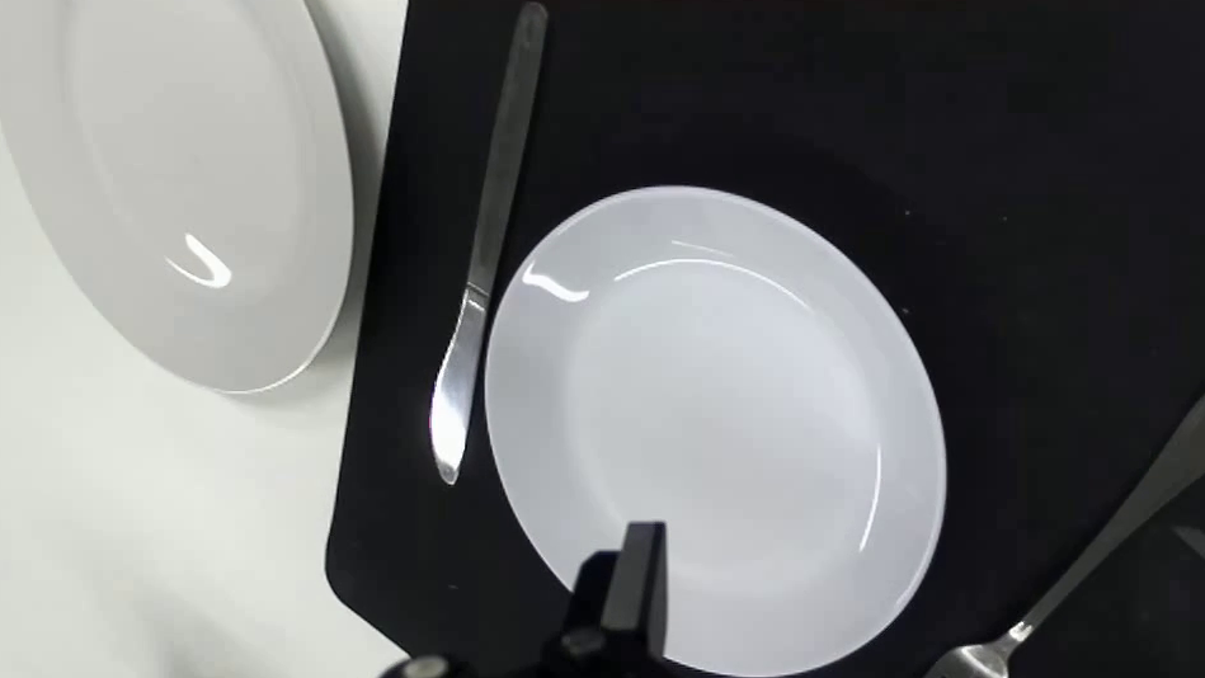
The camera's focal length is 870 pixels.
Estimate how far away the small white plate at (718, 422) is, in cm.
32.3
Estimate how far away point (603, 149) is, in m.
0.316
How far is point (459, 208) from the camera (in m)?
0.356
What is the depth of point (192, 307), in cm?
44.2
